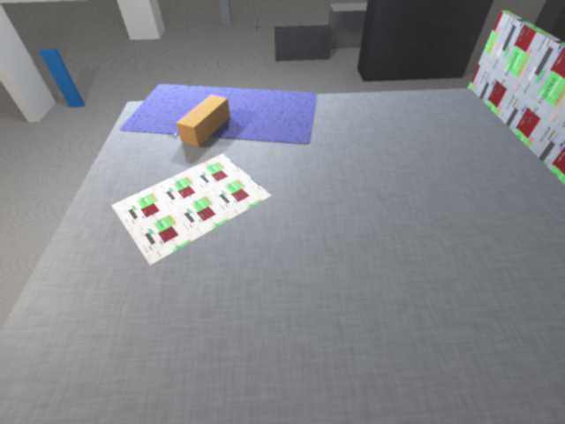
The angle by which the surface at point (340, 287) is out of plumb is 90 deg.
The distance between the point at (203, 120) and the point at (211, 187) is 21.4 centimeters.
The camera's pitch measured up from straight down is 43 deg.
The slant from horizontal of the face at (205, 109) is 1 deg.
